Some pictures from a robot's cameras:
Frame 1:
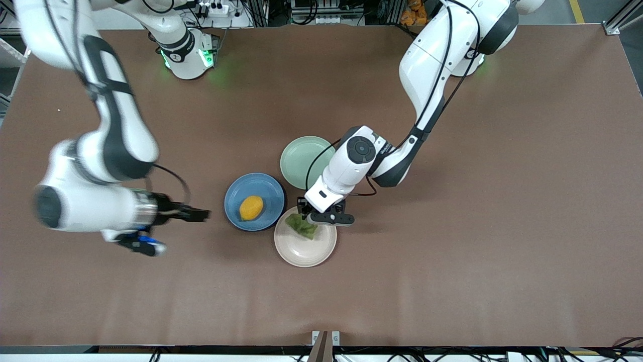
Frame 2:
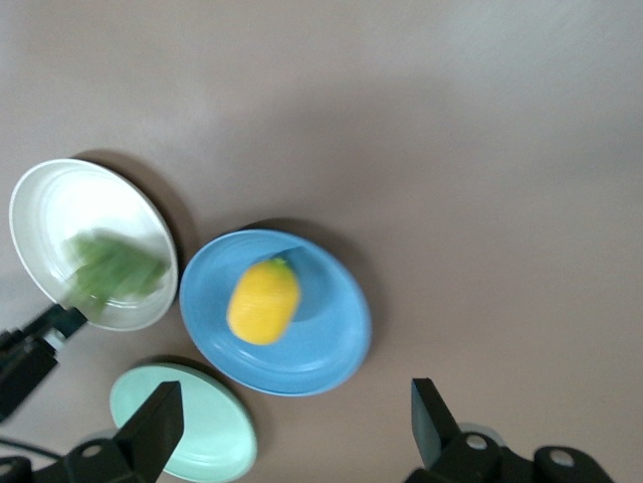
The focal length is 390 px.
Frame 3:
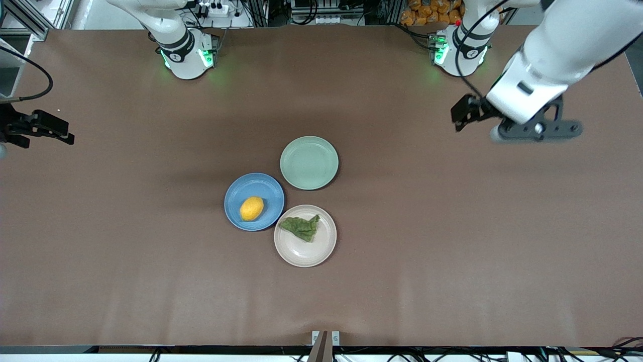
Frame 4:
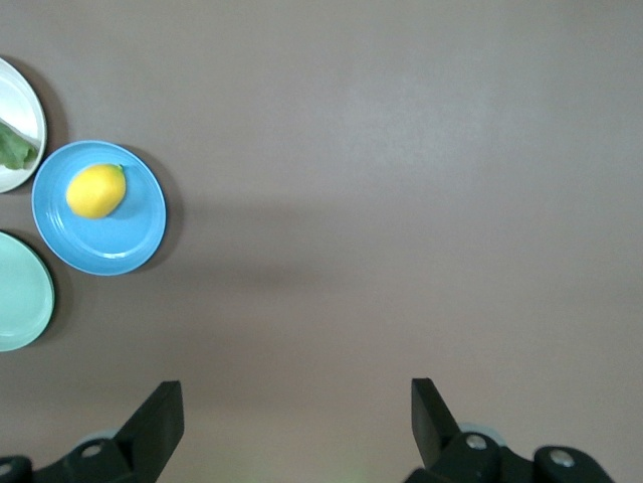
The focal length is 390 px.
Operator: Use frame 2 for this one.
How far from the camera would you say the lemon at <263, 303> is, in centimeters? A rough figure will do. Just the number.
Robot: 34
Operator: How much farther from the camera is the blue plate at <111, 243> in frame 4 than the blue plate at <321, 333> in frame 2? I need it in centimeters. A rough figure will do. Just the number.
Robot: 18
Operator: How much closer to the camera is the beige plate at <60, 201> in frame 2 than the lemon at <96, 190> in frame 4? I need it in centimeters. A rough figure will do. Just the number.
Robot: 9
